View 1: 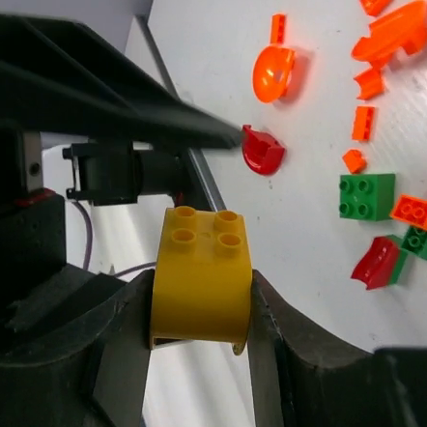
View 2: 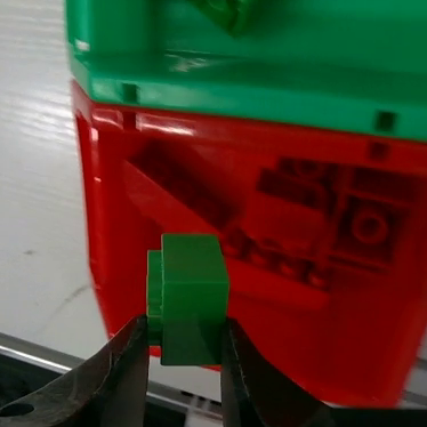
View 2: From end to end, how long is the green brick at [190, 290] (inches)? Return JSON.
{"estimate_in": 1.7}
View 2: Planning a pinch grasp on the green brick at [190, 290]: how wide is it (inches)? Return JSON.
{"estimate_in": 0.9}
